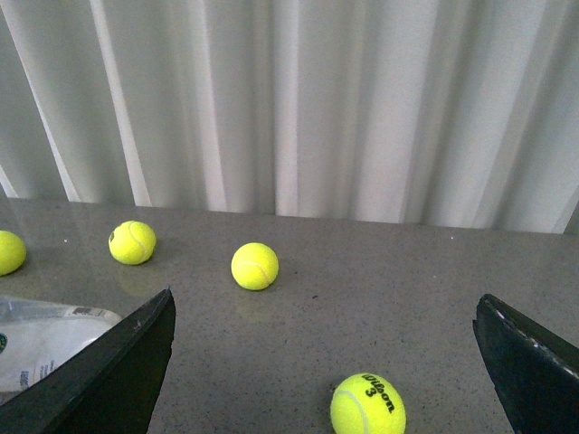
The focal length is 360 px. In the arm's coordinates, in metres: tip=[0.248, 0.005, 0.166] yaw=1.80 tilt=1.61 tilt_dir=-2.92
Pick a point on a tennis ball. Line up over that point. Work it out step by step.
Tennis ball: at (366, 406)
Spot straight below the gripper: below the image
Gap right in the image ≈ 0.055 m
Gap up in the image ≈ 0.122 m
Image right, in the arm's axes = (cos(yaw), sin(yaw)) = (cos(1.80), sin(1.80)) = (-0.227, 0.974)
Image up, in the arm's axes = (-sin(yaw), cos(yaw)) = (-0.974, -0.227)
Move = gap right × image right + gap up × image up = 0.055 × (-0.227, 0.974) + 0.122 × (-0.974, -0.227) = (-0.131, 0.026) m
Goal = tip + move = (0.248, 0.005) + (-0.131, 0.026) = (0.117, 0.031) m
Distance to move = √((-0.131)² + 0.026²) = 0.134 m
Lined up to begin with (within 0.02 m)? 0.134 ≥ 0.02, so no
